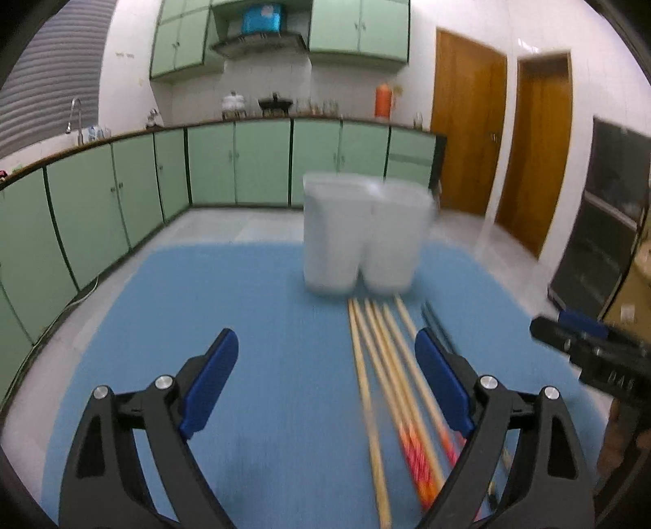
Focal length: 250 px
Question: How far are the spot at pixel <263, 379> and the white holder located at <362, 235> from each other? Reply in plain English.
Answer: Around 173 mm, point to point.

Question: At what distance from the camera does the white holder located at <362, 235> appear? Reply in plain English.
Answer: I'd estimate 264 mm.

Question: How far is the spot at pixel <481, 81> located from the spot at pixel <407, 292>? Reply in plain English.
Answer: They're about 2798 mm apart.

